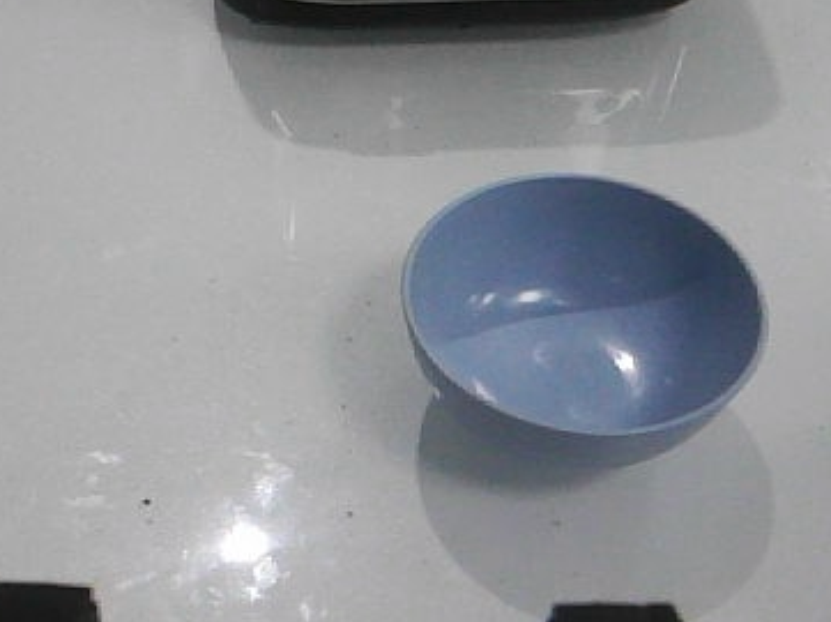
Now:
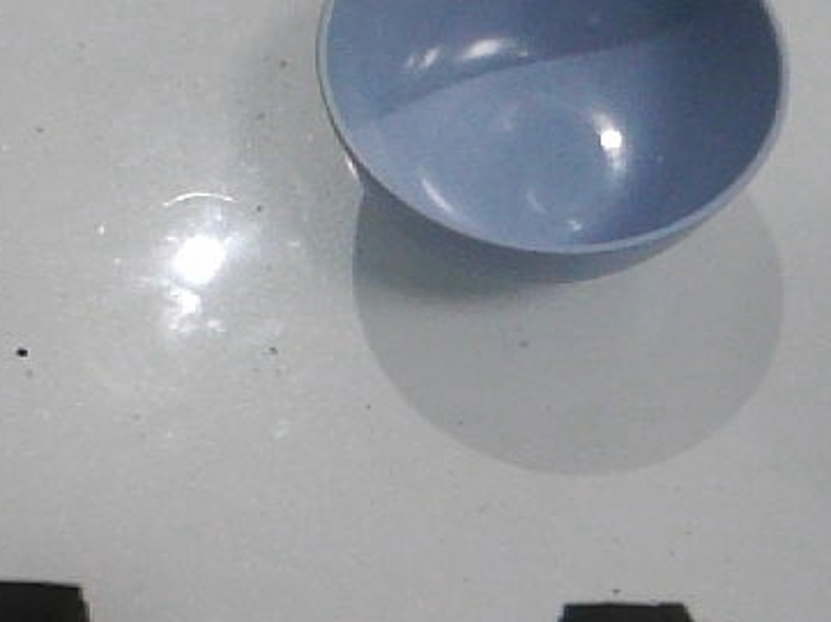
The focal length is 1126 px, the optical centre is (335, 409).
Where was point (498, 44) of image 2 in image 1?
[540, 294]
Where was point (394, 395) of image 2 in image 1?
[447, 554]
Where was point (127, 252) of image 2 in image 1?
[235, 431]
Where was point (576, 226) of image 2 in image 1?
[602, 425]
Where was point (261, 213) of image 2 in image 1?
[344, 410]
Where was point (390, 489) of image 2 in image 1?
out of view
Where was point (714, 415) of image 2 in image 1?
[716, 590]
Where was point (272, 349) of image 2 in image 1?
[348, 512]
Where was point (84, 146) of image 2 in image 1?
[207, 351]
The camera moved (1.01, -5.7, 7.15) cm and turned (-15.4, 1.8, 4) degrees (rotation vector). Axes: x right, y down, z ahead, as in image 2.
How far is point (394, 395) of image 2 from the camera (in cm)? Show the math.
In image 1: (447, 554)
Lens distortion: small
Without the rotation = (447, 554) rotated by (15.4, -1.8, -4) degrees = (411, 243)
Disparity in y = 243 - 395 = -152 px
Pixels from centre = 243 - 409 = -166 px
Depth = (focal length · move down - pixels from centre · move ahead) / disparity = (1126 · (-5.7) - (-166) · 7.15) / (-152) = (-6418.2 - (-1186.9)) / (-152) = -5231.3 / (-152) = 34.4 cm
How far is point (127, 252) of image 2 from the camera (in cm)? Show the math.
In image 1: (235, 431)
Lens distortion: small
Without the rotation = (235, 431) rotated by (15.4, -1.8, -4) degrees = (186, 131)
Disparity in y = 131 - 252 = -121 px
Pixels from centre = 131 - 409 = -278 px
Depth = (focal length · move down - pixels from centre · move ahead) / disparity = (1126 · (-5.7) - (-278) · 7.15) / (-121) = (-6418.2 - (-1987.7)) / (-121) = -4430.5 / (-121) = 36.6 cm
